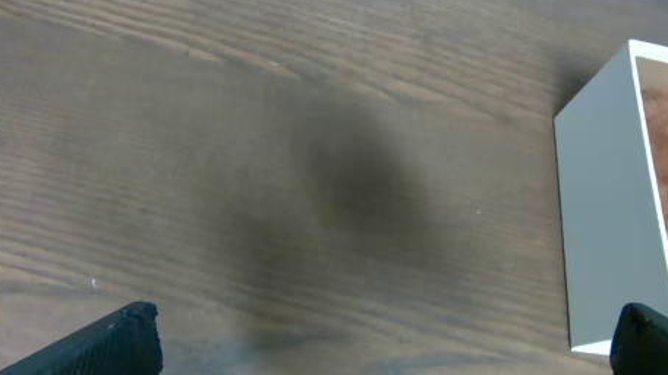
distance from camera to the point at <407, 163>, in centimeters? Roughly 35 cm.
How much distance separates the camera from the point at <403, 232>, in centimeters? It's about 33 cm away.
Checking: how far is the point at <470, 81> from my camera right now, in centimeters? About 39 cm.
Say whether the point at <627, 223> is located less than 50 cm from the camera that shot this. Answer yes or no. yes
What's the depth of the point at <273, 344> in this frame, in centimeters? The camera is 29 cm from the point at <273, 344>.
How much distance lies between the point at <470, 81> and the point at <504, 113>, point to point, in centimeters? It's about 4 cm.
